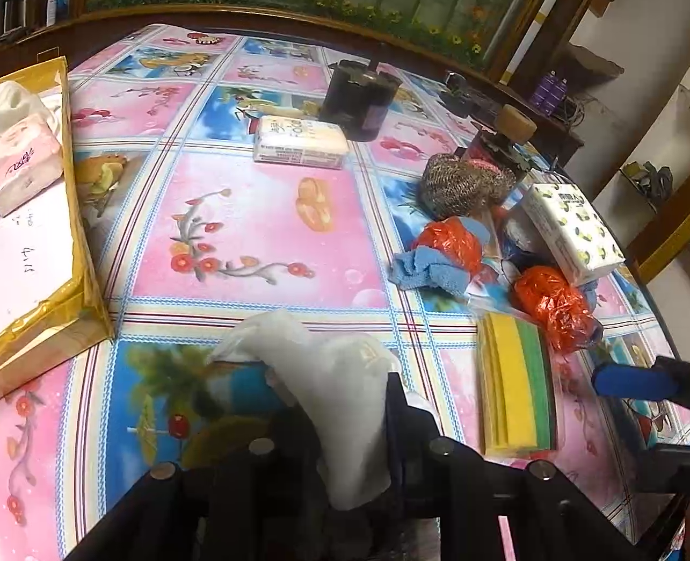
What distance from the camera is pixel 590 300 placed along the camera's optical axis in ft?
0.624

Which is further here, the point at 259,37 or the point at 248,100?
the point at 259,37

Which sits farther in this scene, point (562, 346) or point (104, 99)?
point (104, 99)

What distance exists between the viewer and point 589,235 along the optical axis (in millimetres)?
174

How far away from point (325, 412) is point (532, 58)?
5.983ft

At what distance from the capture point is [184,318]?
13.2 centimetres

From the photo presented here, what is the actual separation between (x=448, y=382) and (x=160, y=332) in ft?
0.446

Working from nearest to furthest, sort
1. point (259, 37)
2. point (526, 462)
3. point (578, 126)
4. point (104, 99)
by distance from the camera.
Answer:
point (526, 462) → point (104, 99) → point (259, 37) → point (578, 126)

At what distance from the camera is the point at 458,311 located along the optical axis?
18.6 centimetres

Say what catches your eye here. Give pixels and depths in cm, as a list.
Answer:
- table (248, 235): 17.4 cm

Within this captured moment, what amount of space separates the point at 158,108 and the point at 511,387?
338 mm

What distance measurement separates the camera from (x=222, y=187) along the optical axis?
0.630 feet

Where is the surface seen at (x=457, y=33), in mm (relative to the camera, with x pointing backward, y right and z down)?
(-1084, 475, -1086)

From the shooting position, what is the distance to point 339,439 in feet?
0.322

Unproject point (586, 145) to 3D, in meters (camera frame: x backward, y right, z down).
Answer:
(-1.296, 1.261, -0.733)

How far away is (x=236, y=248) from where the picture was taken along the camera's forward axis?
0.165m

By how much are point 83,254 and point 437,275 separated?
161 mm

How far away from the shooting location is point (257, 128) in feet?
0.749
